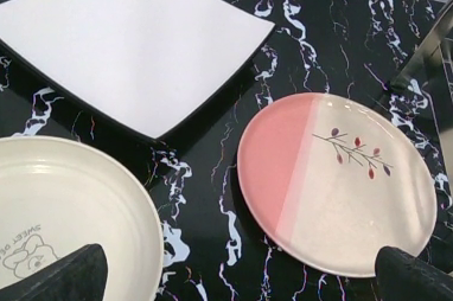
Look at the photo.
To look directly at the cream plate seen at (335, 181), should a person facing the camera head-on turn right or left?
Left

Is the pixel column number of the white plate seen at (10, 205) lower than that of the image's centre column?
Yes

